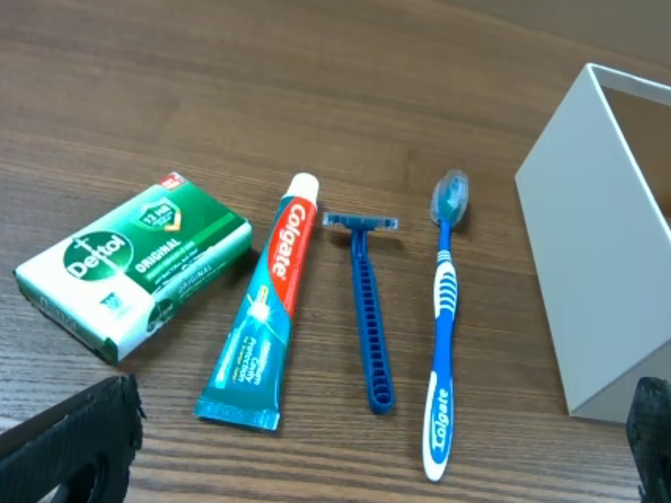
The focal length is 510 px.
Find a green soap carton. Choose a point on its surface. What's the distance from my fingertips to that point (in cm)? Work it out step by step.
Where the fingertips would meet: at (382, 402), depth ≈ 9.5 cm
Green soap carton: at (109, 282), depth ≈ 21.4 cm
Forward = object depth − fingertip depth = 21.4 − 9.5 = 11.9 cm
Right of the fingertips ≈ -11.6 cm
Down from the fingertips ≈ -0.8 cm
Total distance = √(forward² + right² + down²) = √(11.9² + (-11.6)² + (-0.8)²) = 16.6 cm
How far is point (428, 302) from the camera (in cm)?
29.0
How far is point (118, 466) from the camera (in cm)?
8.8
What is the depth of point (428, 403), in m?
0.237
